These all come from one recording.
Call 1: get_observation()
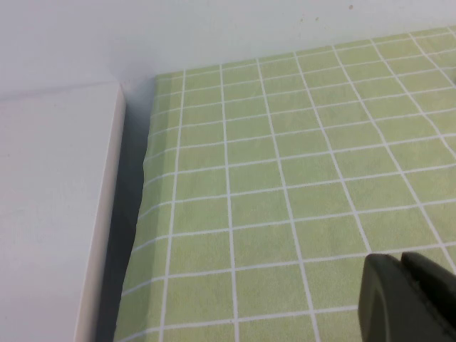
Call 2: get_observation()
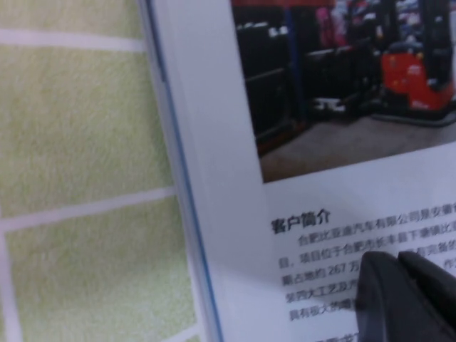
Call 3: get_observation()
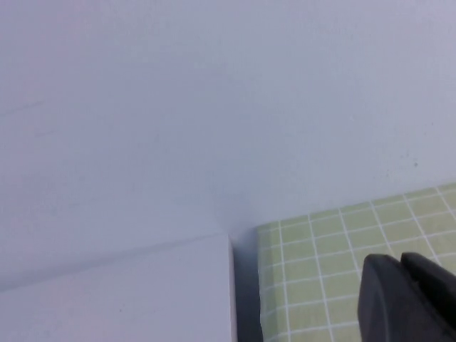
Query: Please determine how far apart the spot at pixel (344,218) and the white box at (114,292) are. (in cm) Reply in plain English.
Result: I get 37.7 cm.
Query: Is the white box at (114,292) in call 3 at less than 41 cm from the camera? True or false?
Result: False
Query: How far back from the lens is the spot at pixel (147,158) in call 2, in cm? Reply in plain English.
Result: The camera is 12.4 cm from the spot at pixel (147,158) in call 2.
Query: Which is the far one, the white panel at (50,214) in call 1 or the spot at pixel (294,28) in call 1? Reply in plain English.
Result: It would be the spot at pixel (294,28) in call 1.
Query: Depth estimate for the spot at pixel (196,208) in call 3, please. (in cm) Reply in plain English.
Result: The spot at pixel (196,208) in call 3 sits about 69.2 cm away.
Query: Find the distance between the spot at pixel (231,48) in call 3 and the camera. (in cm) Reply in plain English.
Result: Roughly 54.8 cm.
